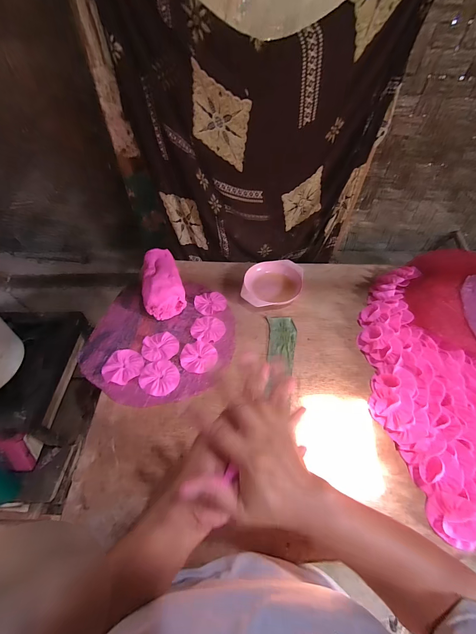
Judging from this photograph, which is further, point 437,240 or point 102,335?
point 437,240

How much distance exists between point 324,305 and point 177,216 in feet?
1.420

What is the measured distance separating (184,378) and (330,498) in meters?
0.350

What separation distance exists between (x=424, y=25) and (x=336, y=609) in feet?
3.005

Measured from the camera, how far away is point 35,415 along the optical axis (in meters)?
0.585

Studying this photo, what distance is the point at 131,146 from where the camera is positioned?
0.629 m

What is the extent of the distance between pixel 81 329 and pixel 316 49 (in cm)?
78.7

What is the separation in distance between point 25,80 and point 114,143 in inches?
9.19

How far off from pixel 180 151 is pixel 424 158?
0.649 meters

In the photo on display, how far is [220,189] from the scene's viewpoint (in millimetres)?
653

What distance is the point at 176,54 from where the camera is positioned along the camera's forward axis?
46.8 cm

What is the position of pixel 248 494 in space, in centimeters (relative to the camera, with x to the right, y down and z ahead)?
(0.9, 15.1, 23.9)

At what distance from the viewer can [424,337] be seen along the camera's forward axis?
60.2 centimetres

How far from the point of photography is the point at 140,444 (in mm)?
487

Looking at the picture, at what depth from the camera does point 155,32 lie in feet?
1.462

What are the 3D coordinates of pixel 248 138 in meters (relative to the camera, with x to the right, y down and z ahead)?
(0.022, -0.365, 0.574)

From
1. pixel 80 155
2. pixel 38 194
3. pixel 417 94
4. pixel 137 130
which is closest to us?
pixel 137 130

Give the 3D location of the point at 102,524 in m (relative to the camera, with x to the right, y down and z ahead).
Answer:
(-0.199, 0.306, 0.413)

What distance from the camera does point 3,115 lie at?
0.677 meters

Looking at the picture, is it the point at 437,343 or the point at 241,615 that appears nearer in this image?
the point at 241,615

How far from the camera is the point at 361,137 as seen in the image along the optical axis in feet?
1.870

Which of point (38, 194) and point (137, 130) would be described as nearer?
point (137, 130)

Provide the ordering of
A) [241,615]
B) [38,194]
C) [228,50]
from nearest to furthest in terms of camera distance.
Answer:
[241,615] < [228,50] < [38,194]
